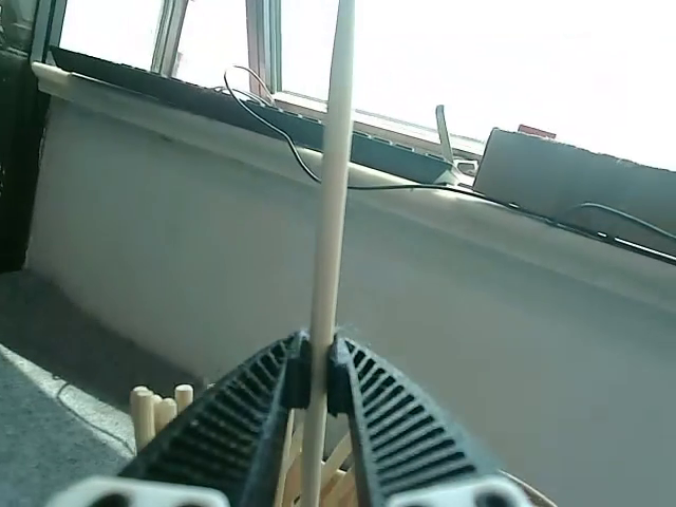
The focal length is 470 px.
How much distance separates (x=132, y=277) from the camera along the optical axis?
567 millimetres

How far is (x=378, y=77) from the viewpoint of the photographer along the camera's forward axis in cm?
81.0

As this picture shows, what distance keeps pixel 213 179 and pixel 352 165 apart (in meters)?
0.181

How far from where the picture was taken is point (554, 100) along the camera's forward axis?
2.325ft

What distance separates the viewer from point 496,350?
385 millimetres

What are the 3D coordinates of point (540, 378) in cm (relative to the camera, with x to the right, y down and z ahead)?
(14.8, 9.7, 37.3)

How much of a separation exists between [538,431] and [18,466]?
39.2cm

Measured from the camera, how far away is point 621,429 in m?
0.351

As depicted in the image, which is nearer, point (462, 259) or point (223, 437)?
point (223, 437)

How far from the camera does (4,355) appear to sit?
465 mm

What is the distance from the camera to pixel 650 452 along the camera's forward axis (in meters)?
0.345

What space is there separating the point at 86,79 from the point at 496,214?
18.16 inches

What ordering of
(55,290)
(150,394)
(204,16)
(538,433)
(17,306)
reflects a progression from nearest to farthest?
1. (150,394)
2. (538,433)
3. (17,306)
4. (55,290)
5. (204,16)

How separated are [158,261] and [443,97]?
512mm

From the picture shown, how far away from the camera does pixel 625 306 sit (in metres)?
0.340

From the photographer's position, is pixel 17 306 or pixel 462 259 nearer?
pixel 462 259

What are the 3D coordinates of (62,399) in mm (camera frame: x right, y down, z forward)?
(-259, 131, 430)
